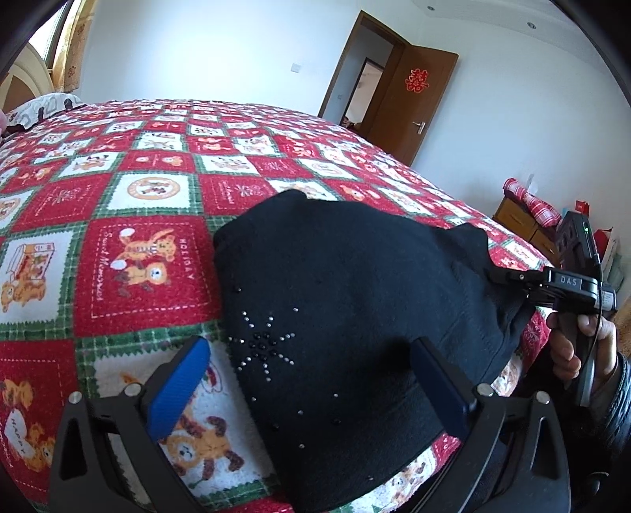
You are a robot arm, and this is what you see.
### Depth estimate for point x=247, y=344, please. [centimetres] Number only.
9.9

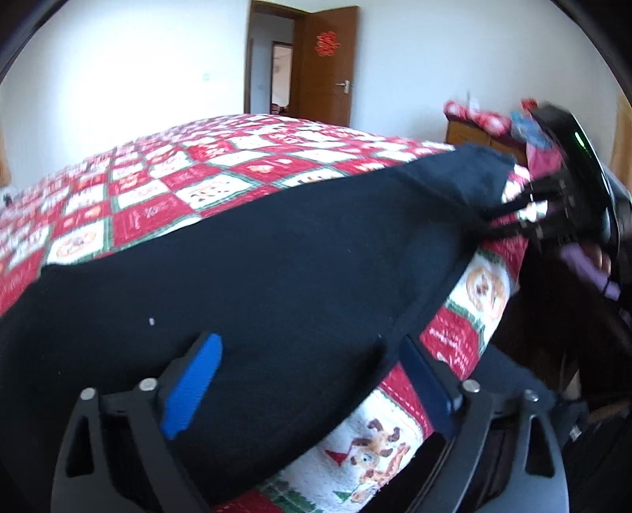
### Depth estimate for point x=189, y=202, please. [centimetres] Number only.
23.2

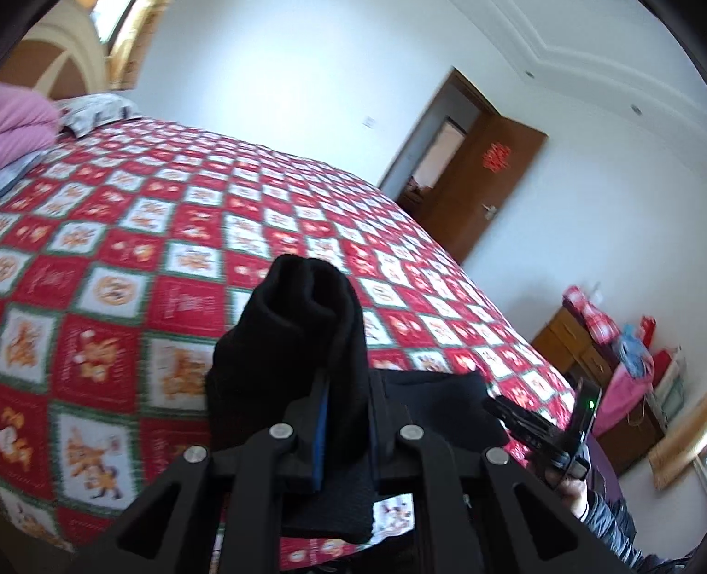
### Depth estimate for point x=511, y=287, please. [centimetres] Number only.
230.7

